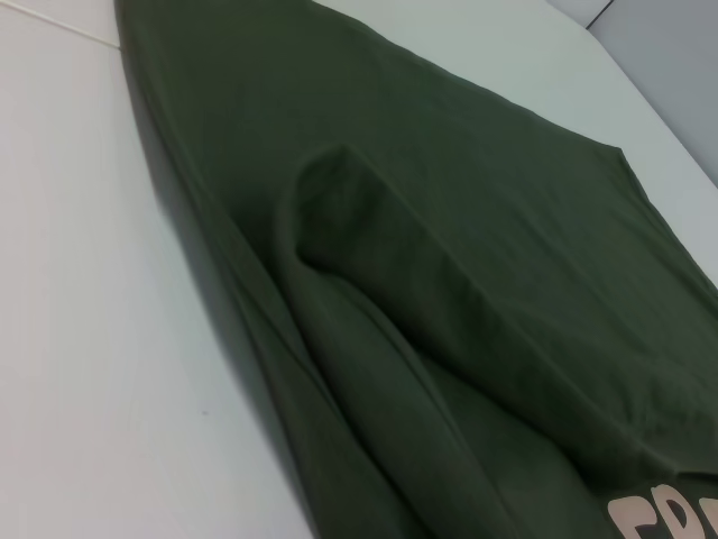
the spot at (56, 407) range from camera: 7 in
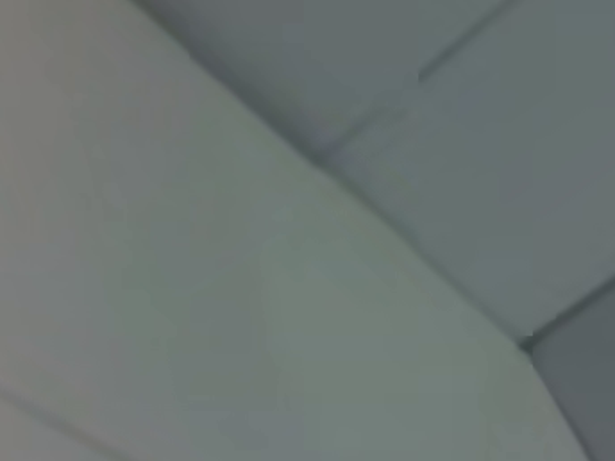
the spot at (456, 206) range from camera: 43 in
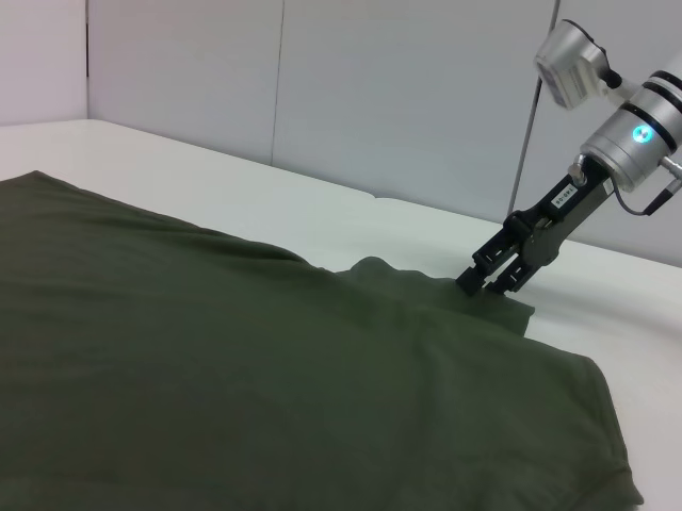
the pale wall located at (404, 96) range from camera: 35 in
